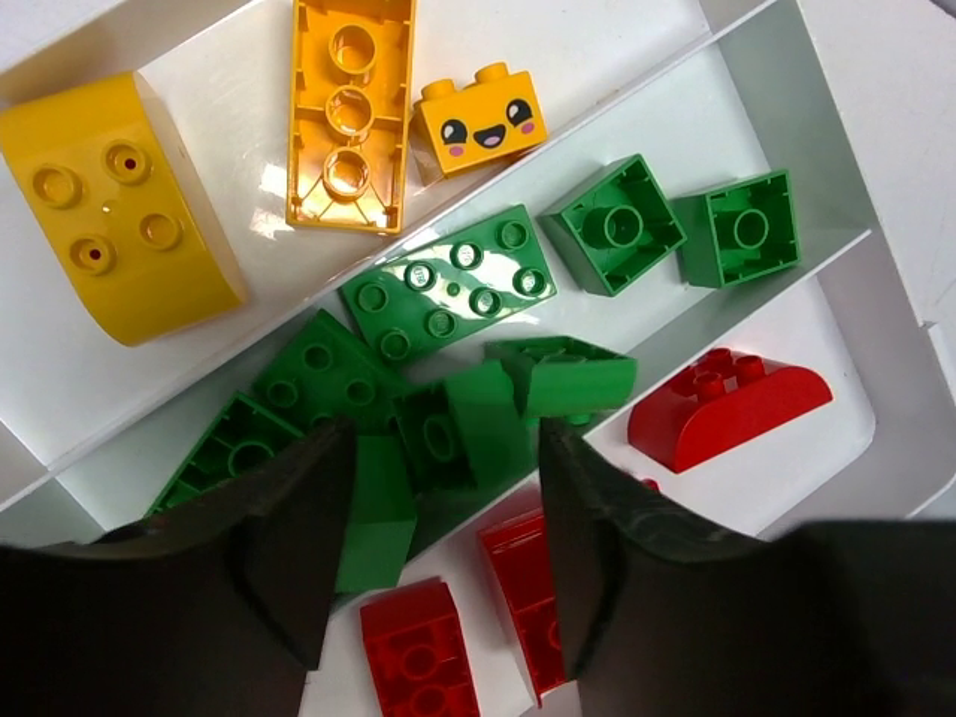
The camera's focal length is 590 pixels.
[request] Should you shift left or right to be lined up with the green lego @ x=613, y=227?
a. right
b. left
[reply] a
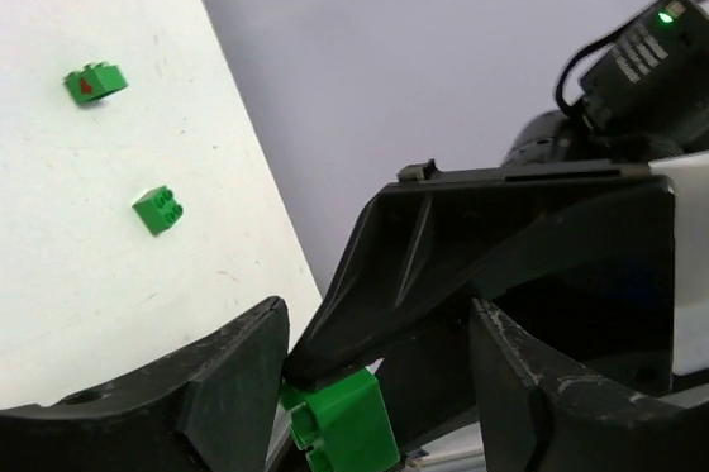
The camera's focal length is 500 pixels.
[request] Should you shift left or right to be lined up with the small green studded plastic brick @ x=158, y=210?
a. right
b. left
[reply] b
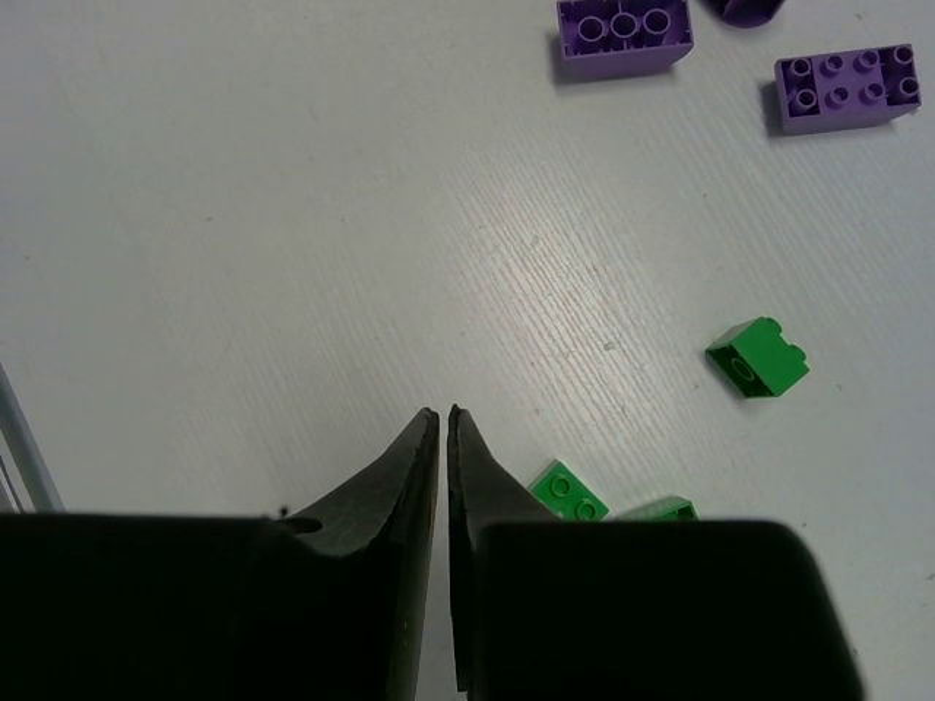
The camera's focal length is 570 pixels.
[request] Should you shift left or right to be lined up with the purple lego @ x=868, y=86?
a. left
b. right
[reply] b
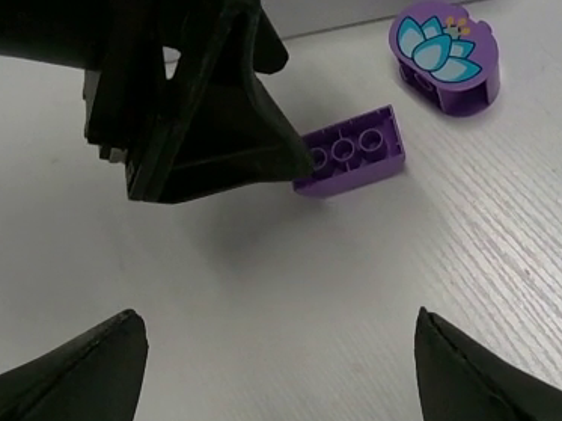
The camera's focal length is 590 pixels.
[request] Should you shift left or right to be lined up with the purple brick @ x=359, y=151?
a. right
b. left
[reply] a
